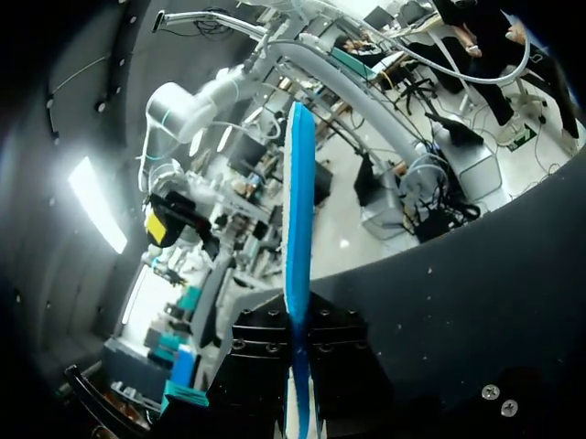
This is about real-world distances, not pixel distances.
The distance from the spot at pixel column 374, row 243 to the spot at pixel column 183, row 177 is 1.19 m.
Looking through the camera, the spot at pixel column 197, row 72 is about 2.38 m away.
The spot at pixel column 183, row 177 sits 0.36 m from the camera.
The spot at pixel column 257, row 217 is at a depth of 2.23 m.
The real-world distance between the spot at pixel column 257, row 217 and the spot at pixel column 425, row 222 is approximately 1.79 m.
